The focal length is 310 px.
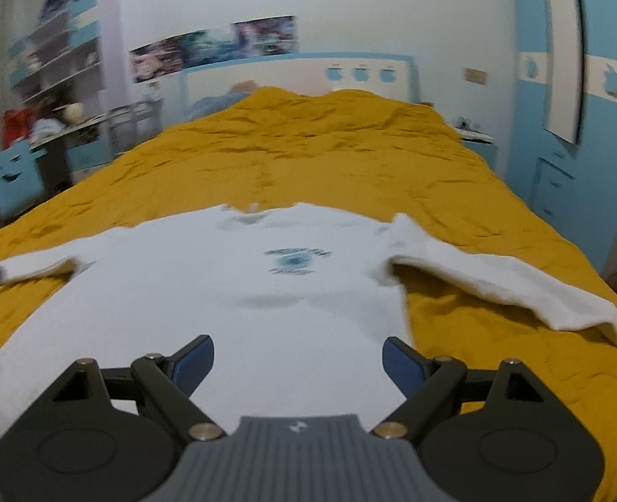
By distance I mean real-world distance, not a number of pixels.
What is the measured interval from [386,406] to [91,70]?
2668 millimetres

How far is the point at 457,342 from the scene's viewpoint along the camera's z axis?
0.942ft

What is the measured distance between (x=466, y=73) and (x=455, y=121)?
15.03 inches

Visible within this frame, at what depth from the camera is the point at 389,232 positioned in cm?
49.2

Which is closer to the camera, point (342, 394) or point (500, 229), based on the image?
point (342, 394)

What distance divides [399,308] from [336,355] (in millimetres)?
74

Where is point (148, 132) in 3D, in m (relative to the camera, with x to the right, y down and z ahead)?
(-1.119, -0.849, 1.920)

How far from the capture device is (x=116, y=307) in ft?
1.098

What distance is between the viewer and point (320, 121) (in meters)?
1.397

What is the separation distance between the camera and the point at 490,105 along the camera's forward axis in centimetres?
173.3

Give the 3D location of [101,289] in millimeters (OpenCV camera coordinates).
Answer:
(-292, 52, 374)

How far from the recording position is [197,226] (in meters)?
0.567

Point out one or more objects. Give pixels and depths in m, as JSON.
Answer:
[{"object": "white long-sleeved sweatshirt", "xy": [236, 302], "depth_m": 0.353}]

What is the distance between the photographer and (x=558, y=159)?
50.80 inches

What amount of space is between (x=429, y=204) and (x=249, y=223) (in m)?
0.366

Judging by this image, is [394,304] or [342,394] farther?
[394,304]

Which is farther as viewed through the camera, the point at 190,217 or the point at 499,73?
the point at 499,73

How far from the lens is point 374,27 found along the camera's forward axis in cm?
160.4
